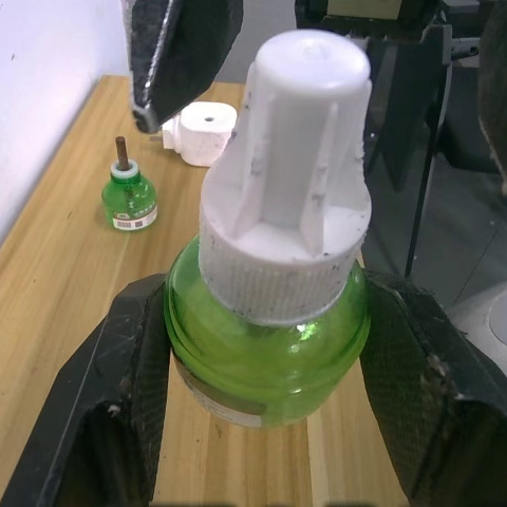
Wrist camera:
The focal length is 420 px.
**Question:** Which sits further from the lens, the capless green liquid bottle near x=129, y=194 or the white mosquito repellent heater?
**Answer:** the white mosquito repellent heater

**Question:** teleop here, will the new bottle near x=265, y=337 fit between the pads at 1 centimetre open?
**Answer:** no

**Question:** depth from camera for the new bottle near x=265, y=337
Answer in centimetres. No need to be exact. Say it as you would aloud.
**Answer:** seven centimetres

